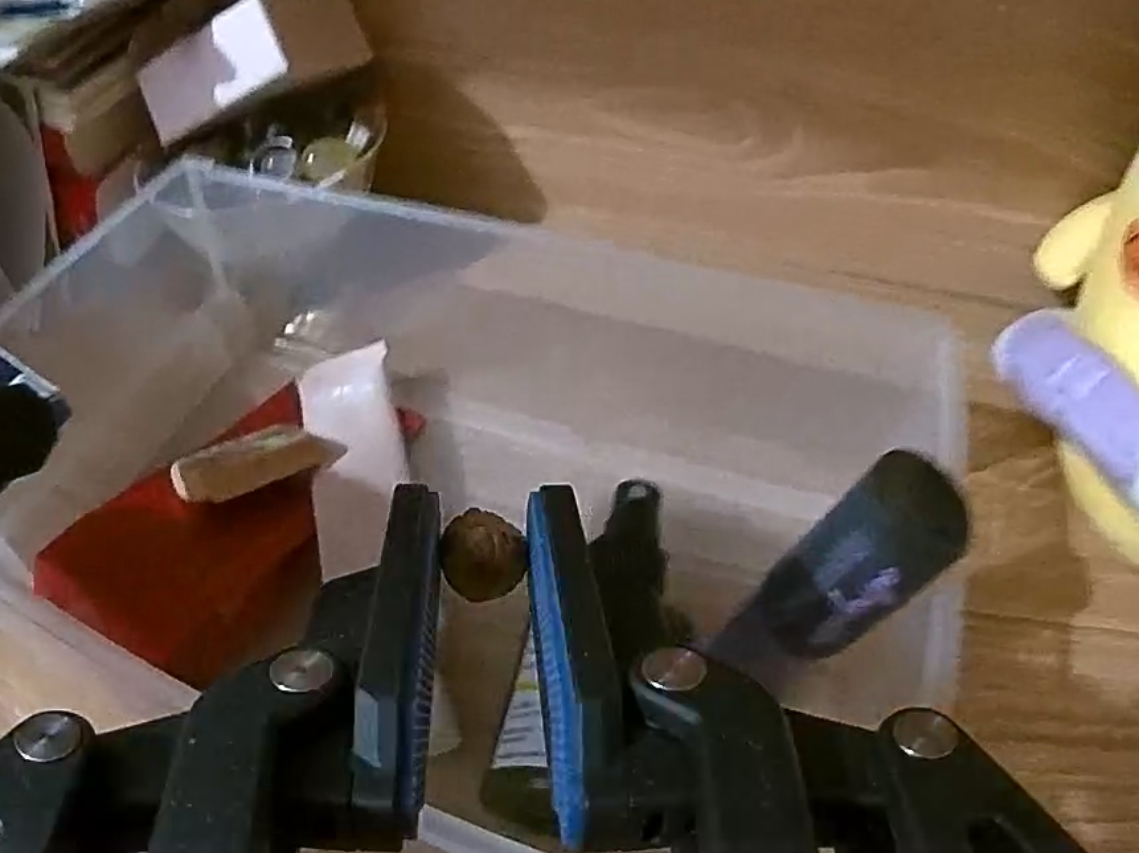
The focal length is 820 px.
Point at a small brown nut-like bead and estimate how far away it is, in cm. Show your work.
Pixel: (484, 553)
Opposite edges: (482, 509), (482, 605)
Apparent size = 605 - 509 = 96 px
Actual size ~ 1.5 cm
Distance = focal length * actual size / apparent size = 820 * 1.5 / 96 = 12.8 cm
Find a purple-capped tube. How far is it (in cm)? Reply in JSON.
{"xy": [865, 573], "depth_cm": 13.4}
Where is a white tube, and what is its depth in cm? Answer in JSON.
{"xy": [356, 454], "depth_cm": 24.6}
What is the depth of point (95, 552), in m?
0.203
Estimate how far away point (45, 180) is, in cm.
31.7
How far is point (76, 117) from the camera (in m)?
0.298
